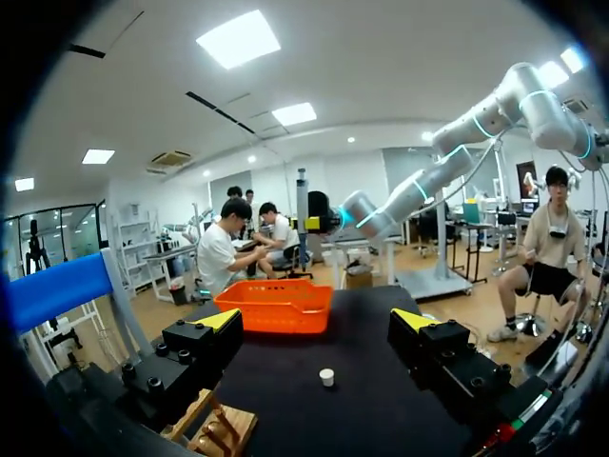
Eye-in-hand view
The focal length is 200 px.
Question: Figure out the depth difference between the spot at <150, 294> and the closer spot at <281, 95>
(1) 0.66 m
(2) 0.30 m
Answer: 1

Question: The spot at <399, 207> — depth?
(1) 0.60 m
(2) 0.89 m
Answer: 1

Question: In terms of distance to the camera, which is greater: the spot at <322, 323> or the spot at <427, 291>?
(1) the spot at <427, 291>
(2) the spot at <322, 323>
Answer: 1

